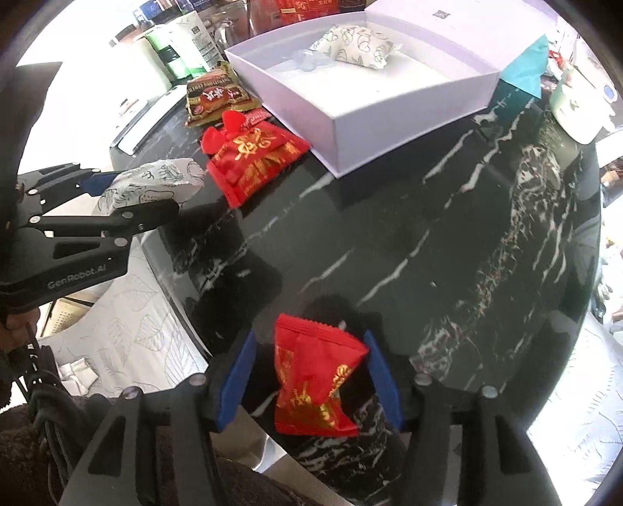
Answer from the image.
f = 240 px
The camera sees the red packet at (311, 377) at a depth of 0.11 meters.
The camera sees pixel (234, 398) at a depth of 0.08 meters.
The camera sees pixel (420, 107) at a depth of 0.14 meters.
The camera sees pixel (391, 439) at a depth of 0.12 meters.
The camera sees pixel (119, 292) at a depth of 0.52 meters.
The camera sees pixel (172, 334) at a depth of 0.47 meters.
